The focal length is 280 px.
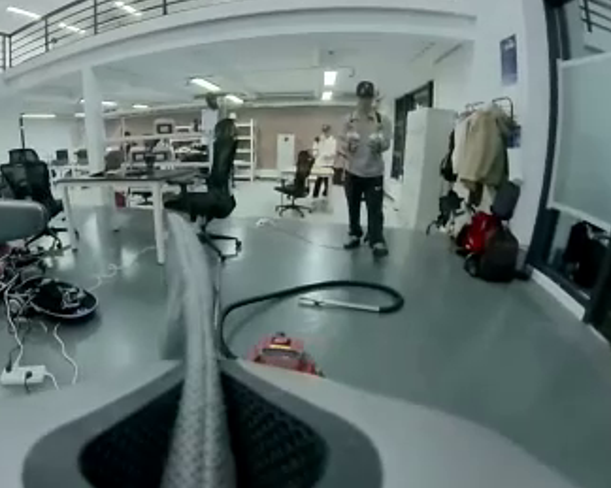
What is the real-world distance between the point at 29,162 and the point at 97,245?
3.671 feet

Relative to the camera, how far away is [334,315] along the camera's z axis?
6.047 feet

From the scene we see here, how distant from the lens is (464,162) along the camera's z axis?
105.38 inches

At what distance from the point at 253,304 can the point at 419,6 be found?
12.191ft

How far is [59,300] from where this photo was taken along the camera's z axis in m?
1.26

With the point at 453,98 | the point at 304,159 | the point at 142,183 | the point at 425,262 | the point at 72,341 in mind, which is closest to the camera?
the point at 72,341

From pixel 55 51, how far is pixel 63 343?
502.0 cm

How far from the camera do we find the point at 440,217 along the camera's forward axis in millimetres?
3525

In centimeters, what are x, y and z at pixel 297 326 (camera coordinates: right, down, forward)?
(-3.8, 48.8, 168.9)

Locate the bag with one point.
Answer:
(498,253)

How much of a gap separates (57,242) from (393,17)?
472.2cm

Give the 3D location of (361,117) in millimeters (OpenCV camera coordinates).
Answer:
(550, -1132, 2549)

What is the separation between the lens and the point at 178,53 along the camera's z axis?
336.3cm

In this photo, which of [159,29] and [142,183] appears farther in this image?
[159,29]

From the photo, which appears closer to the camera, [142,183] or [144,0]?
[142,183]

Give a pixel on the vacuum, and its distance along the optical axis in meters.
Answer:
[283, 355], 0.834 meters

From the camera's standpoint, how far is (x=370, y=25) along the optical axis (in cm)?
296.6

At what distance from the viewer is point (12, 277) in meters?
1.37

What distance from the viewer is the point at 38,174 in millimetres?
1870
